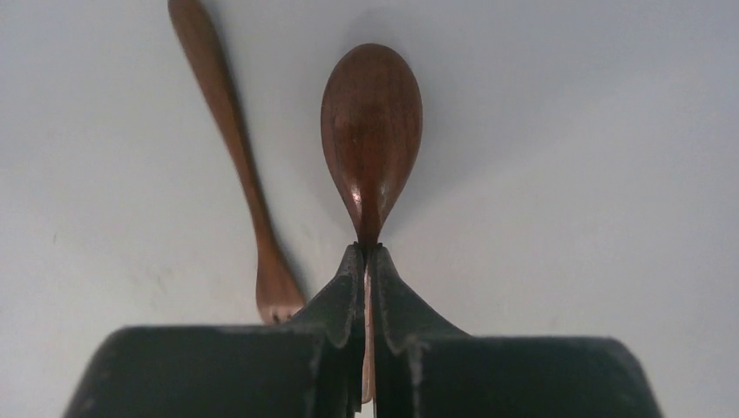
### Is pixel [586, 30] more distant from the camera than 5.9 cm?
yes

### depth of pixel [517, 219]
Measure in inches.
5.6 in

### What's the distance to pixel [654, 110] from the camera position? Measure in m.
0.117 m

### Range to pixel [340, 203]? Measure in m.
0.149 m

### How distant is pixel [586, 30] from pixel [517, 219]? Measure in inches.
2.6 in

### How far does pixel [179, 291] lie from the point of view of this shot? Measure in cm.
19.0 cm

